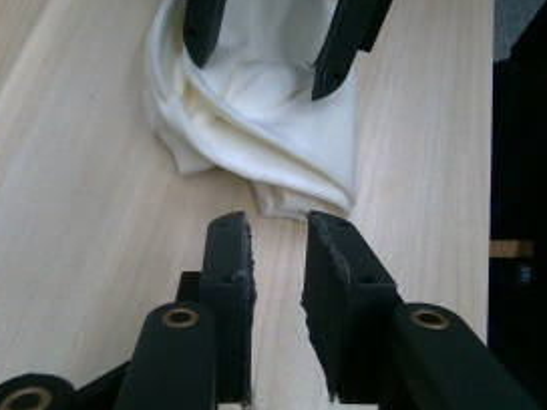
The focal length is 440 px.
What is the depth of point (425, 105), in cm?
19.7
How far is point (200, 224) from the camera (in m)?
0.164
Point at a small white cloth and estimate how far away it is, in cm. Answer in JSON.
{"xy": [238, 121], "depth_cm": 14.6}
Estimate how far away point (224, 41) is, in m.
0.161
